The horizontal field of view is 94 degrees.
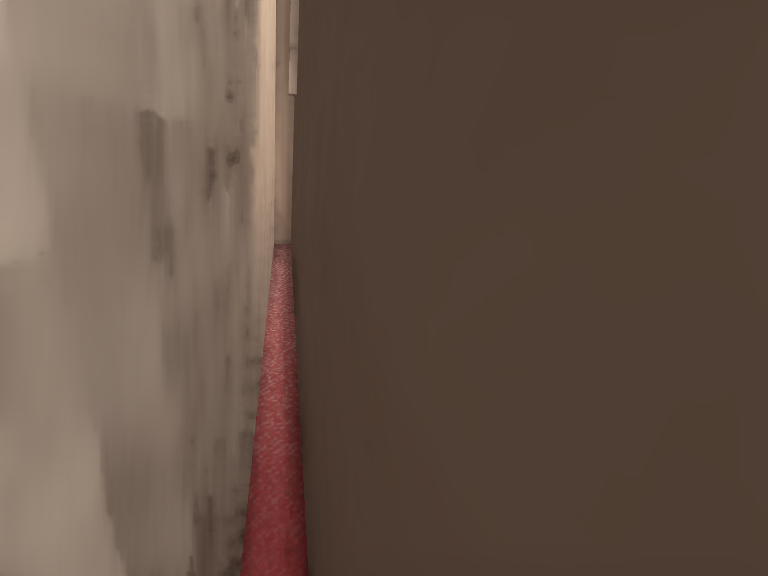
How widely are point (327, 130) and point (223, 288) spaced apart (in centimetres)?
31.8

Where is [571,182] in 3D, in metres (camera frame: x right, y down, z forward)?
(0.047, -0.027, 0.091)

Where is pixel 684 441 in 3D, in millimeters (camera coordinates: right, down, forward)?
(54, 28, 65)

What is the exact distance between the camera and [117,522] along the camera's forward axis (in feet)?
0.61

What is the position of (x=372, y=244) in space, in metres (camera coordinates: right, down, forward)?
(-0.009, -0.035, 0.293)

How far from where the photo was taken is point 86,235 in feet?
0.50

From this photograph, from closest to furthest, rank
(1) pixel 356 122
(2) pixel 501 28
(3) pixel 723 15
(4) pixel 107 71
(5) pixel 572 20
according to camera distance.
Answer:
(3) pixel 723 15
(5) pixel 572 20
(2) pixel 501 28
(4) pixel 107 71
(1) pixel 356 122

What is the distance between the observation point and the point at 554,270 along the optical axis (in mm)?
96

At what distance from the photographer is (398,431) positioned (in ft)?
0.72

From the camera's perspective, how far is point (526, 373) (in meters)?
0.11

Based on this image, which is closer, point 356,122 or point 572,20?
point 572,20

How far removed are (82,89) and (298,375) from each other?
1.41 metres

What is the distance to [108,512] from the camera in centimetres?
17.7

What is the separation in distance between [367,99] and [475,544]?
1.068 ft

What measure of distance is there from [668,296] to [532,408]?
0.164 ft

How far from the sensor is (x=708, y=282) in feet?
0.20

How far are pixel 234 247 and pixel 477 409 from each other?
0.58m

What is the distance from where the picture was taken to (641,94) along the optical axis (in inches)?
2.90

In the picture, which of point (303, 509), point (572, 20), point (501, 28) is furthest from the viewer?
point (303, 509)

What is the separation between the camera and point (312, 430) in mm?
797

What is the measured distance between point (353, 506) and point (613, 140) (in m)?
0.37

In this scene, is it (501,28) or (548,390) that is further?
(501,28)

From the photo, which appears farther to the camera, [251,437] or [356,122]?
[251,437]
